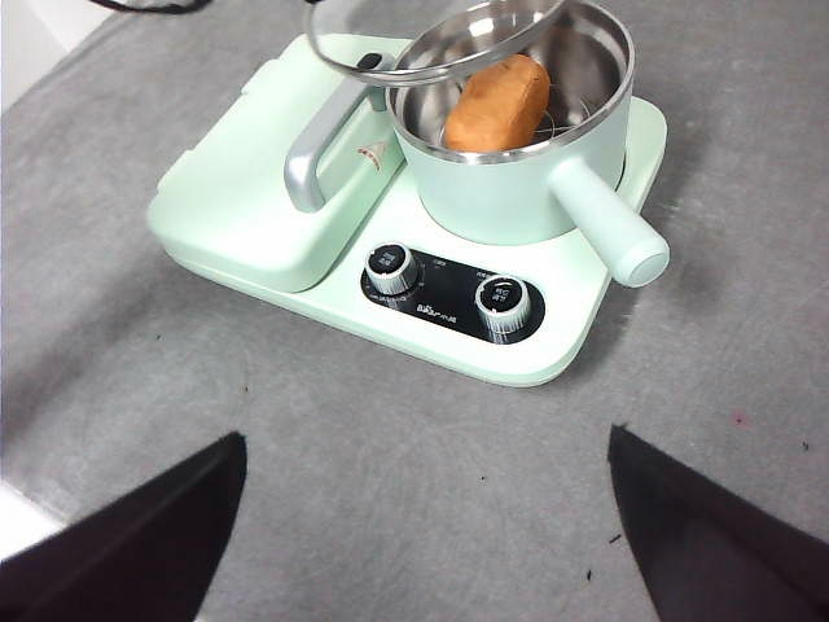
Operator: Lateral shift needed to align the end effector with the steamer near <518, 156>? Answer in centimetres. Roughly is fine.
Robot: right by 5 centimeters
Operator: From the camera, how far is the steamer near <518, 156>? Answer in centimetres. Roughly is fine.
Robot: 34 centimeters
Operator: In the tool frame, where vertically is the steamer near <518, 156> compared with the gripper's line of pointing? Answer in centimetres. Roughly is fine.
Robot: up by 3 centimeters
